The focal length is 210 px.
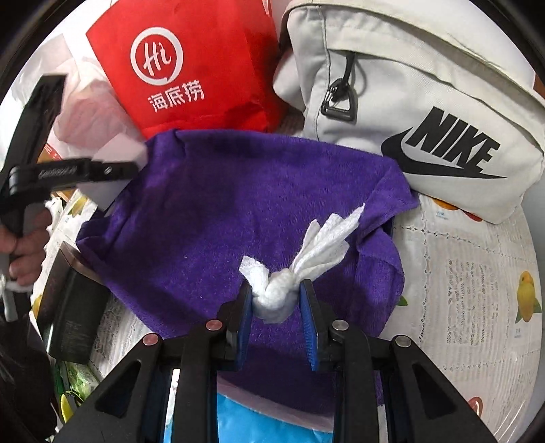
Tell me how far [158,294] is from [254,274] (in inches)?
4.41

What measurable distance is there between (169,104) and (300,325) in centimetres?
29.4

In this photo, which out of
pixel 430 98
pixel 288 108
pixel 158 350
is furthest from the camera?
pixel 288 108

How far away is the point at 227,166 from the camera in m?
0.23

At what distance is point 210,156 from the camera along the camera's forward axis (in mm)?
244

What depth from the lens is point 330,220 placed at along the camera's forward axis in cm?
13.9

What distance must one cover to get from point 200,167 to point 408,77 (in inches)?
9.53

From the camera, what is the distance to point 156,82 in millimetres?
182

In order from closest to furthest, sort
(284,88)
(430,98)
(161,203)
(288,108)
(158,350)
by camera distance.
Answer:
(158,350)
(430,98)
(284,88)
(161,203)
(288,108)

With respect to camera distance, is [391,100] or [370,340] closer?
[370,340]

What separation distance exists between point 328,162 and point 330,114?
0.152 ft

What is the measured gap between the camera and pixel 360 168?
0.17 m

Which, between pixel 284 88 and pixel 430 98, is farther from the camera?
pixel 284 88

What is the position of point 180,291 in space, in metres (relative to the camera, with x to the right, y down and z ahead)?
(-0.085, 0.053, 0.164)

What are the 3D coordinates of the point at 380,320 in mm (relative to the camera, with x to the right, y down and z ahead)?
(64, 55, 109)

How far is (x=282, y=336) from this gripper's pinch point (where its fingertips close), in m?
0.04

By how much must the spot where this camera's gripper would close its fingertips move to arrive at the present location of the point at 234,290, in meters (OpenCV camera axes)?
(-0.035, 0.010, 0.028)

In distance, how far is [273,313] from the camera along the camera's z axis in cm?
10.4

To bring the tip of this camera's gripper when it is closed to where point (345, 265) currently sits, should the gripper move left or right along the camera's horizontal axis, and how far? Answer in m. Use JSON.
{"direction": "right", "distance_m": 0.051}

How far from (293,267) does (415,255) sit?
0.374 feet

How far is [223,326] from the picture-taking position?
0.07m

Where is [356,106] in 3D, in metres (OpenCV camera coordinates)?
(0.066, -0.104, 0.143)

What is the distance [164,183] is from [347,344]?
264mm

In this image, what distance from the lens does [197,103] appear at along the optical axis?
0.21 meters

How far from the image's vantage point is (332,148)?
18.2 centimetres

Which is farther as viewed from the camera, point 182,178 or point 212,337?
point 182,178

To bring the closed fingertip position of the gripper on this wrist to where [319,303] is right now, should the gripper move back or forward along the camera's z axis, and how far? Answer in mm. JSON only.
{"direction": "back", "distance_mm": 37}
